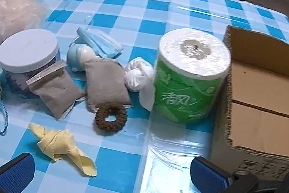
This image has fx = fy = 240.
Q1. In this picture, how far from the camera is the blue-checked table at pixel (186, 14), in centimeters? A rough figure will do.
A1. Approximately 54 centimeters.

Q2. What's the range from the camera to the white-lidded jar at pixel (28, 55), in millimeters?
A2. Roughly 330 millimeters.

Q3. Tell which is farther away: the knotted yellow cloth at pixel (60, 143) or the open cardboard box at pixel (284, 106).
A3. My answer is the open cardboard box.

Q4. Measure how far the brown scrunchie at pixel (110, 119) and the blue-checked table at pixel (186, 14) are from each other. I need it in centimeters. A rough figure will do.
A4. Looks like 36 centimeters.

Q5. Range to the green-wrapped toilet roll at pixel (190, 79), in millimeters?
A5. That's 272 millimeters.

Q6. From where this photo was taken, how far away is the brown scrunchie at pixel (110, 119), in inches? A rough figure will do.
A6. Around 13 inches.

